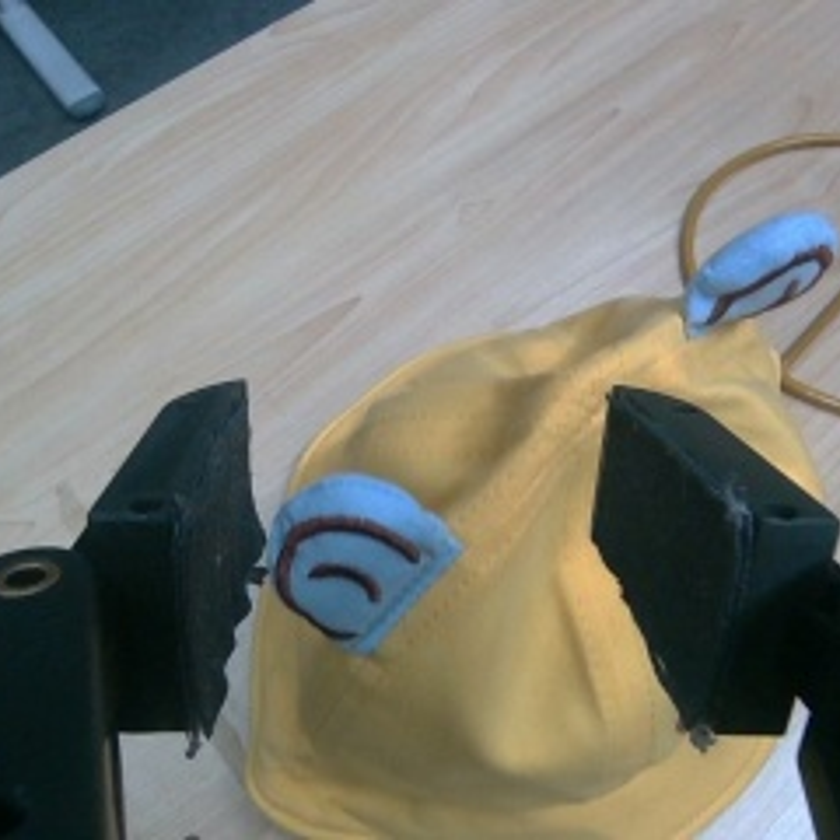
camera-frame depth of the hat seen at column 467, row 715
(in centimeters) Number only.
17.7

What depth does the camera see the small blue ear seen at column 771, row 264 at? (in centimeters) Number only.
17.1

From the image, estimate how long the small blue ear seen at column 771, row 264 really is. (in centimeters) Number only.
3.8

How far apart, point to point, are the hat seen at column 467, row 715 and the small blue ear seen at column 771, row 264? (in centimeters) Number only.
12.5

